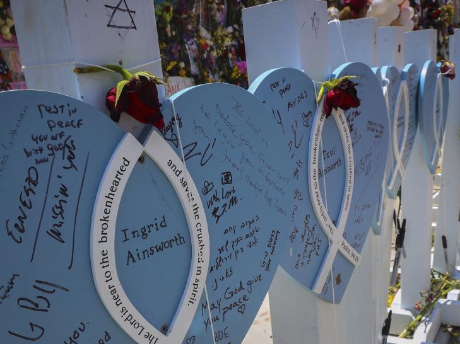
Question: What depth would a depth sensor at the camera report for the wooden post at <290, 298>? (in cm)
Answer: About 99.5 cm.

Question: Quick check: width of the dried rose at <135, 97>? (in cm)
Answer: About 5.6 cm.

